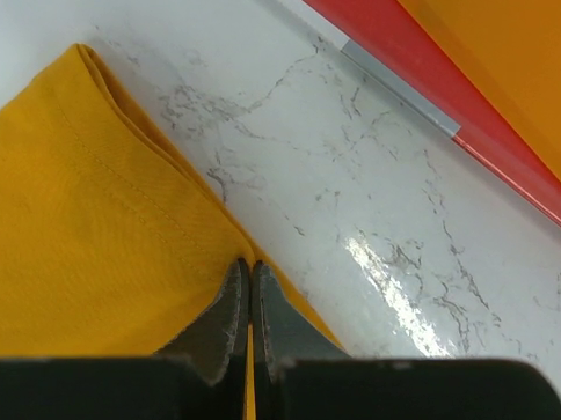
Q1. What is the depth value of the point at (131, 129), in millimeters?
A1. 149mm.

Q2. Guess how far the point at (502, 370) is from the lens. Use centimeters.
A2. 3.4cm.

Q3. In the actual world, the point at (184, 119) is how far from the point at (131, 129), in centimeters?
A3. 1.8cm.

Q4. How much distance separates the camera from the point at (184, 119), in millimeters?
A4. 153mm.

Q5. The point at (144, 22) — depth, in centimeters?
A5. 15.2cm.

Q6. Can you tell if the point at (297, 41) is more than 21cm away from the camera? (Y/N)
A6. N.

